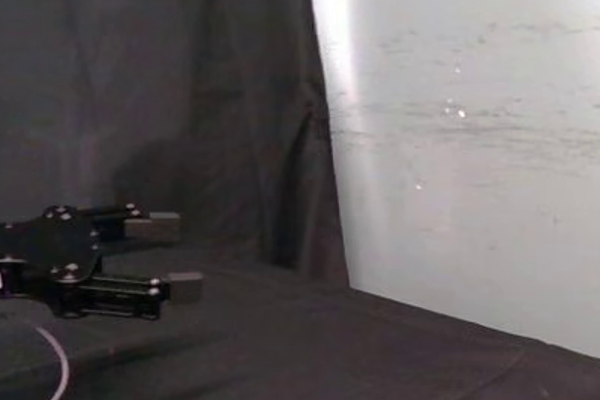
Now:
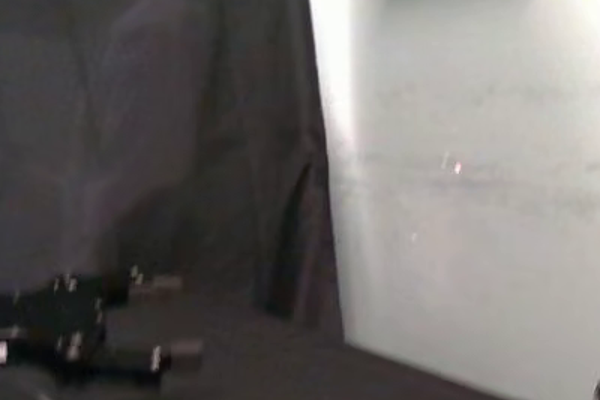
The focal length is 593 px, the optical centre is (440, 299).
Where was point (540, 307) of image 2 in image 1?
[549, 253]
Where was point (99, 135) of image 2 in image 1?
[93, 85]
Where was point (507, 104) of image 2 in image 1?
[511, 42]
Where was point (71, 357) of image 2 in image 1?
[66, 281]
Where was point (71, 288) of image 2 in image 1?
[65, 217]
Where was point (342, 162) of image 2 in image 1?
[343, 114]
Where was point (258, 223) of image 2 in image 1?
[260, 176]
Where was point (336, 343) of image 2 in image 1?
[343, 291]
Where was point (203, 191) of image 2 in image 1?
[201, 142]
